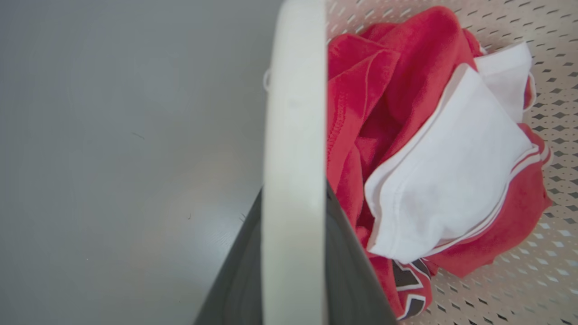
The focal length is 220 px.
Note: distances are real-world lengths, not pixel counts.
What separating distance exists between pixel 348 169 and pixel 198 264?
0.18 meters

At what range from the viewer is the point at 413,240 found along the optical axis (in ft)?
0.39

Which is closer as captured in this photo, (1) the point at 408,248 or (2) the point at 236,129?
(1) the point at 408,248

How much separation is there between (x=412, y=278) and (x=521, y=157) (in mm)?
110

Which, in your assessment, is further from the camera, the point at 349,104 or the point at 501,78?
the point at 501,78

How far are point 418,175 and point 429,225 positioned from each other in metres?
0.03

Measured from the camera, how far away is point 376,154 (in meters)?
0.12

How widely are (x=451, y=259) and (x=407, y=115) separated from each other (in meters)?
0.12

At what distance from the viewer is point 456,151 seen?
11.9 centimetres

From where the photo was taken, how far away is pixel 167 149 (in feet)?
0.63

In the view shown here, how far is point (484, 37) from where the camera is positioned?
15.3 centimetres

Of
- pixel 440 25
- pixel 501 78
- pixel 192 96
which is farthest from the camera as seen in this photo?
pixel 192 96

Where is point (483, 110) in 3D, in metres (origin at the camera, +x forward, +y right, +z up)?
(0.113, 0.105, 0.024)

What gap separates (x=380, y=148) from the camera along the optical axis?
0.12 meters

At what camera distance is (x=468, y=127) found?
0.11 m

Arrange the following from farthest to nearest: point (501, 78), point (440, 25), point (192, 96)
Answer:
point (192, 96)
point (501, 78)
point (440, 25)

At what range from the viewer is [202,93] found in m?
0.19

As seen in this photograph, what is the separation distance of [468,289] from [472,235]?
5.7 cm

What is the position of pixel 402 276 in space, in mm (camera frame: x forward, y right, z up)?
(136, 74, -78)

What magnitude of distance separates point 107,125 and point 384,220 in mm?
231

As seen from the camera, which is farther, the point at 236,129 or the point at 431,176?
the point at 236,129

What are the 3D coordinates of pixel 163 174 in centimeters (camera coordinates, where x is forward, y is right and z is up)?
(19.5, -11.0, -1.7)

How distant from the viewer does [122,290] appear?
19.7 cm
